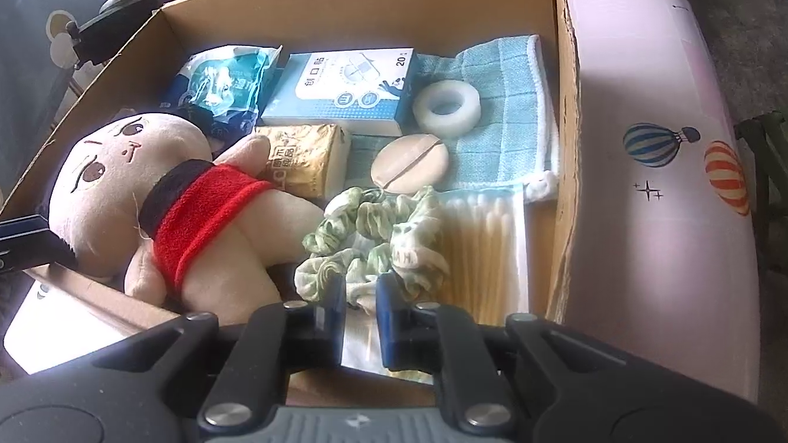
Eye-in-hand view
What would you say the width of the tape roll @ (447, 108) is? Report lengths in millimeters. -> 54 millimeters.
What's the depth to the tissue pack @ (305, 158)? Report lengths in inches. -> 12.5 inches.
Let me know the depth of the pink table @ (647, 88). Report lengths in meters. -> 0.311 meters.
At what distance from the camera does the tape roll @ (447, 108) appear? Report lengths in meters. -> 0.346 meters.
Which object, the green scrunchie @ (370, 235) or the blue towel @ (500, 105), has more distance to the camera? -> The blue towel.
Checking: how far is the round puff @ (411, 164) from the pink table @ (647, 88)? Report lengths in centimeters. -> 21.8 centimeters.
